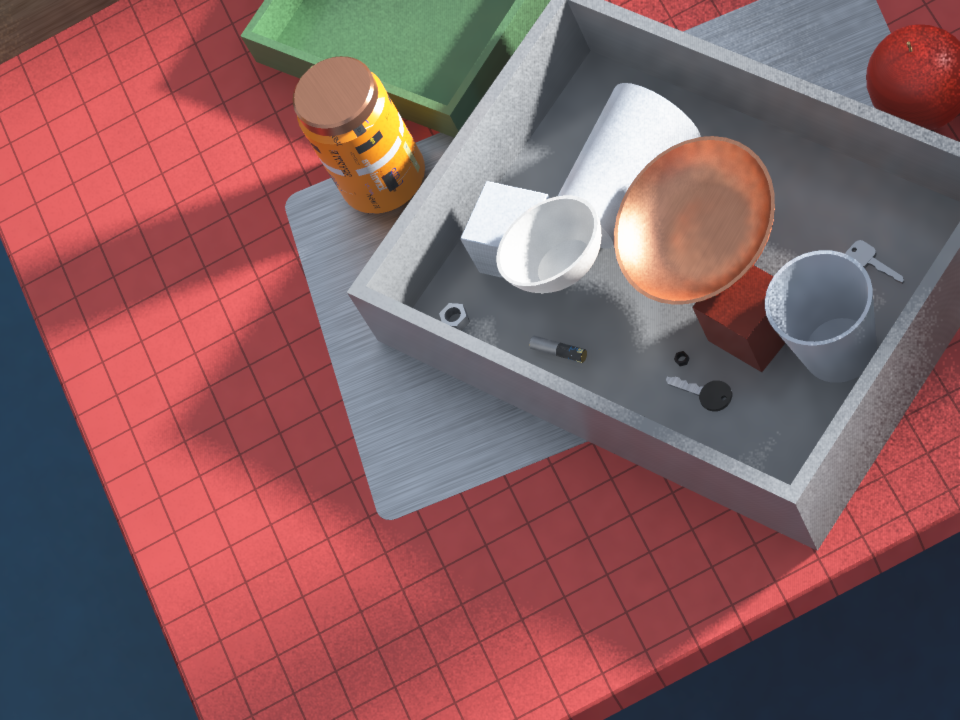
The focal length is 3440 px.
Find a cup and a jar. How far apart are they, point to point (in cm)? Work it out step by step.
Cup: pixel (624, 149), depth: about 255.0 cm
Jar: pixel (358, 134), depth: about 258.2 cm
Offset in the image plane: about 19.9 cm
Depth offset = 258.2 - 255.0 = 3.2 cm
Straight-line distance = sqrt(offset in the image plane^2 + depth offset^2) = sqrt(19.9^2 + 3.2^2) = 20.2 cm
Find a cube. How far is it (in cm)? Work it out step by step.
Position in the image: (742, 320)
Edges: (728, 289), (772, 358)
Size in pixels = sqrt((772 - 728)^2 + (358 - 289)^2) = 82 px
Physical size: about 6.2 cm
Distance from the camera = focal length * physical size / size in pixels = 3440 * 6.2 / 82 = 260.1 cm
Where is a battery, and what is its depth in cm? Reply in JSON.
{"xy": [558, 349], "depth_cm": 255.4}
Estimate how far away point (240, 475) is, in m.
2.60
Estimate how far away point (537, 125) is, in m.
2.67
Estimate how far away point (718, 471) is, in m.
2.40
